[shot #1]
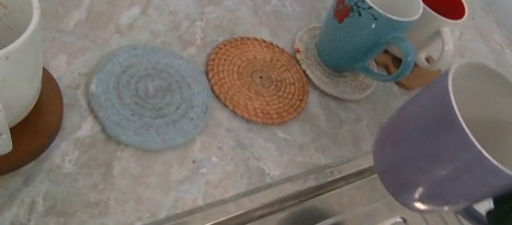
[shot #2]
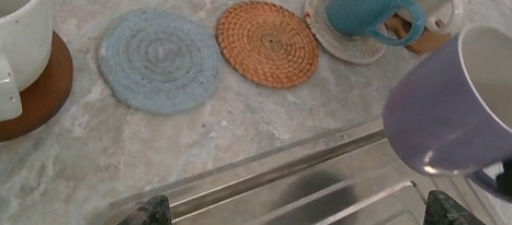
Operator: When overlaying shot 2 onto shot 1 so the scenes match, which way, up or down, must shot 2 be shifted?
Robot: Down
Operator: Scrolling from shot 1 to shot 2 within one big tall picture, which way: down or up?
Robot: Down
